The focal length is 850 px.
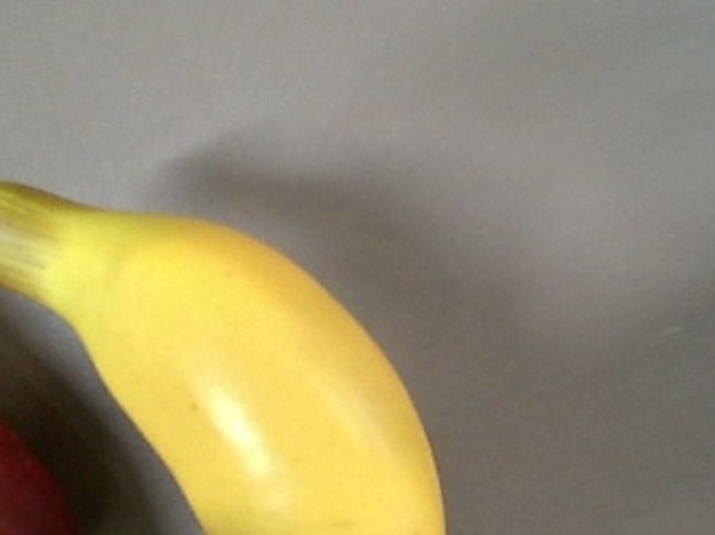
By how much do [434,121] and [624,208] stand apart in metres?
0.046

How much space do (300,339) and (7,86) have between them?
115mm

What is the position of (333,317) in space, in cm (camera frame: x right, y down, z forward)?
(-0.4, 0.8, 13.2)

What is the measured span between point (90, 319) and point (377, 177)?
0.260 ft

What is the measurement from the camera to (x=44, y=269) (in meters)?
0.136

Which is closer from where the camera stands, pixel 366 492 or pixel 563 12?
pixel 366 492

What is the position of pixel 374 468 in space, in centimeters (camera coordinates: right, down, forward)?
(0.3, 3.0, 12.4)

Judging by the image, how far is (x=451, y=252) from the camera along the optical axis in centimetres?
19.0

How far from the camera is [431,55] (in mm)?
186

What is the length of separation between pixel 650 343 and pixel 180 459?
110mm

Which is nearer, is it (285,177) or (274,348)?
(274,348)

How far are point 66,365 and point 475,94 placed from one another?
0.378 feet

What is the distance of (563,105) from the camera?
18.3cm

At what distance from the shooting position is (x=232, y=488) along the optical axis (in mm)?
124

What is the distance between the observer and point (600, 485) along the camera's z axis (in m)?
0.191

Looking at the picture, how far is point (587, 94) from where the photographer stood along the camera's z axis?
18.2 centimetres

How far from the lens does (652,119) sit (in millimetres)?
181

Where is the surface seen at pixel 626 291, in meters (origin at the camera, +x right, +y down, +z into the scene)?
(0.060, 0.005, 0.185)

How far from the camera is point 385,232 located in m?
0.192

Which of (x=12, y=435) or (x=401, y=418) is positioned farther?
(x=12, y=435)

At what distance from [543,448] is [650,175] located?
66mm
